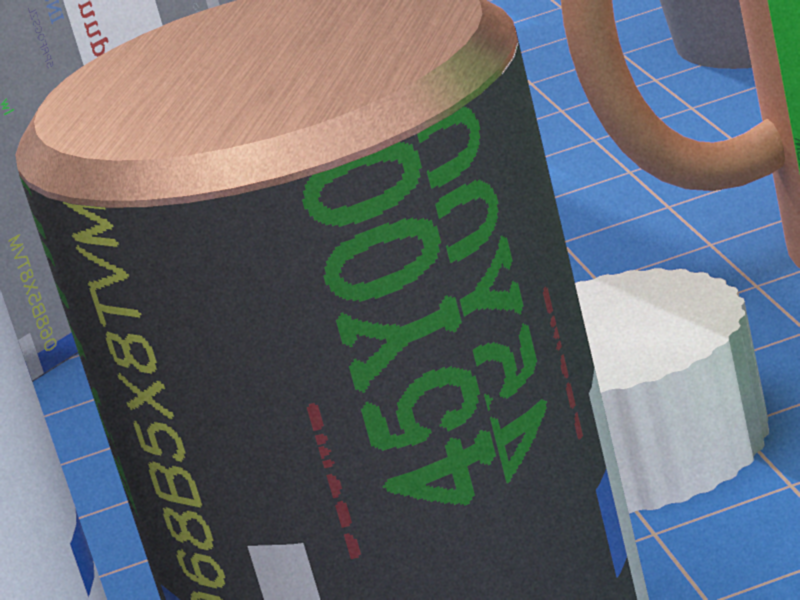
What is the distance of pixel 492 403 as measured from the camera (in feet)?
1.090

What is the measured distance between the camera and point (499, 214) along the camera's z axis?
0.328m

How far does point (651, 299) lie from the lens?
1.442ft

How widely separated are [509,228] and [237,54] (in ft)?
0.163

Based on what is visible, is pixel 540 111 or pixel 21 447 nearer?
pixel 21 447

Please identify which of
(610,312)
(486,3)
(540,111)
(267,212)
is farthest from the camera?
(540,111)

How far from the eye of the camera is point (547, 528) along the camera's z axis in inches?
13.53

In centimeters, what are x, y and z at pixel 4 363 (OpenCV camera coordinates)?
(-5.2, 0.8, 31.4)

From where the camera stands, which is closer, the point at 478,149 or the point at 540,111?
the point at 478,149

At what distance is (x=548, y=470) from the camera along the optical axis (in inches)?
13.47

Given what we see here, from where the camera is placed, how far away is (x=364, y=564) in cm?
33.4

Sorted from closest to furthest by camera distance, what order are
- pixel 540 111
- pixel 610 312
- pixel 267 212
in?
pixel 267 212 → pixel 610 312 → pixel 540 111

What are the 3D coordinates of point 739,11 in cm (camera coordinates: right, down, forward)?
(8.4, -7.1, 59.3)

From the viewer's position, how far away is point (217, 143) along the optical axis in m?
0.315

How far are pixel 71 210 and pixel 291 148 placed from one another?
33 millimetres

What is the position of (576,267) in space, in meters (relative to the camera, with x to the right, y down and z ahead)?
(0.038, -0.007, 0.520)

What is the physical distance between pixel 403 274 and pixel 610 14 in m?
0.157

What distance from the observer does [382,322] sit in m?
0.320

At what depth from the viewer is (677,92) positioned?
0.599m

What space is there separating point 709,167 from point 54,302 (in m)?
0.153

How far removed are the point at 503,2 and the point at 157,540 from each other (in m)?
0.372

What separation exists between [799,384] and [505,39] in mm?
140
